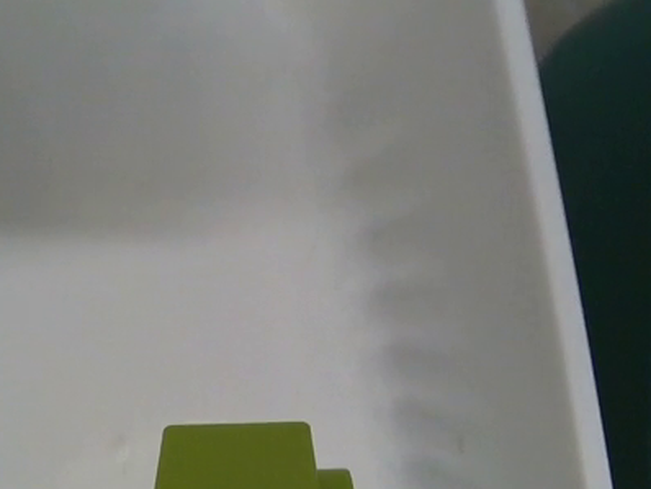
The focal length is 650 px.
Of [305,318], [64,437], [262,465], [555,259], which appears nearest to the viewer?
[262,465]

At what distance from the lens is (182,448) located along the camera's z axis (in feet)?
0.260

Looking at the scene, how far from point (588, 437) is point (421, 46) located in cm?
7.9

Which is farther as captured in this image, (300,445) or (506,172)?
(506,172)

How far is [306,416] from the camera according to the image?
0.531 ft

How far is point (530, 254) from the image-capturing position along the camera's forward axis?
117mm

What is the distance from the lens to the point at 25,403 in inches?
5.49

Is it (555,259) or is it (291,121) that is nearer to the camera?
(555,259)

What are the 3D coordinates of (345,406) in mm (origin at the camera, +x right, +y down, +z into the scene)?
(5, 42, 165)

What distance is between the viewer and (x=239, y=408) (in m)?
0.156

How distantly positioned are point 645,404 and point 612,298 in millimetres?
23

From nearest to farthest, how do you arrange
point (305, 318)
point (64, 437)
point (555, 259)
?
point (555, 259)
point (64, 437)
point (305, 318)

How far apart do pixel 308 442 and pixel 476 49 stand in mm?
75

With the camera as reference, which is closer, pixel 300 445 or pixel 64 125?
pixel 300 445

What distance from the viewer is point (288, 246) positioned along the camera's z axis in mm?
162

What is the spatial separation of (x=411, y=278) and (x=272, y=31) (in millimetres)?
67

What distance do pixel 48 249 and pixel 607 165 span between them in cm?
12.3

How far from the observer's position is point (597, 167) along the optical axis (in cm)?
14.6

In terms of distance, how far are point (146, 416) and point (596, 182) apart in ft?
0.375

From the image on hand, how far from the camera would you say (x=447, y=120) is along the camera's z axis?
0.430ft

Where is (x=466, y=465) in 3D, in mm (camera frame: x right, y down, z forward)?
(32, 51, 148)

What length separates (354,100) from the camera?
155mm

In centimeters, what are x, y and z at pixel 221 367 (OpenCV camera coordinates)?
(-2.6, 3.0, 15.5)
